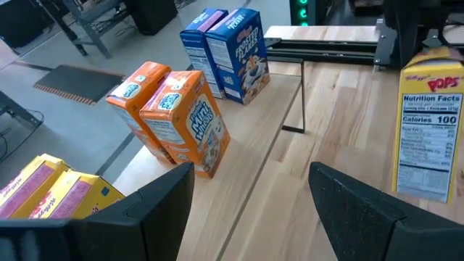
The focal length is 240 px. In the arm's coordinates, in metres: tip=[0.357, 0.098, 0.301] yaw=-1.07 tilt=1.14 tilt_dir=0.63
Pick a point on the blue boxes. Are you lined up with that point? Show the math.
Blue boxes: pixel (225, 50)
Where the gripper would land if it went straight down: below the picture
Offset right in the picture ≈ -0.034 m
Offset up in the picture ≈ 0.227 m
Picture right, in the arm's axes = (cos(yaw), sin(yaw)) = (cos(-1.07), sin(-1.07)) = (0.480, -0.877)
Picture up, in the arm's axes = (-sin(yaw), cos(yaw)) = (0.877, 0.480)
Move = offset right × picture right + offset up × picture up = -0.034 × (0.480, -0.877) + 0.227 × (0.877, 0.480) = (0.183, 0.139) m
New position = tip + move = (0.357, 0.098) + (0.183, 0.139) = (0.540, 0.237) m
Distance to move = √(0.183² + 0.139²) = 0.230 m
Lined up (within 0.02 m)? 0.230 ≥ 0.02, so no
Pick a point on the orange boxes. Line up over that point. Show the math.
Orange boxes: pixel (177, 119)
Where the gripper would land if it went straight down: below the picture
Offset right in the picture ≈ -0.080 m
Offset up in the picture ≈ 0.108 m
Picture right, in the arm's axes = (cos(yaw), sin(yaw)) = (cos(-1.07), sin(-1.07)) = (0.480, -0.877)
Picture up, in the arm's axes = (-sin(yaw), cos(yaw)) = (0.877, 0.480)
Move = offset right × picture right + offset up × picture up = -0.080 × (0.480, -0.877) + 0.108 × (0.877, 0.480) = (0.056, 0.122) m
New position = tip + move = (0.357, 0.098) + (0.056, 0.122) = (0.413, 0.220) m
Distance to move = √(0.056² + 0.122²) = 0.134 m
Lined up before the move (within 0.02 m)? 0.134 ≥ 0.02, so no
